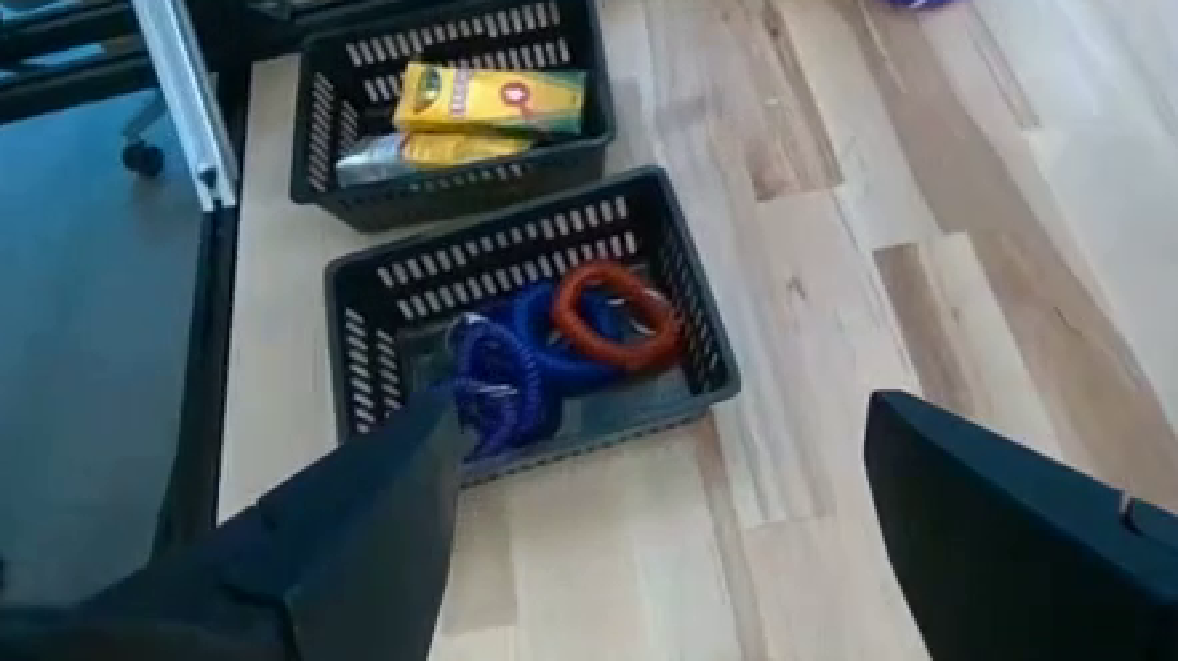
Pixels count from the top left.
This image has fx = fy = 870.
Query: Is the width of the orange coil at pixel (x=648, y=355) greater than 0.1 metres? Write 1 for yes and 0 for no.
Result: 0
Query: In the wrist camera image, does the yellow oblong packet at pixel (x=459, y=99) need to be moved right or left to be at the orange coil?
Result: right
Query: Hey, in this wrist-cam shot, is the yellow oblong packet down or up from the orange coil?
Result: up
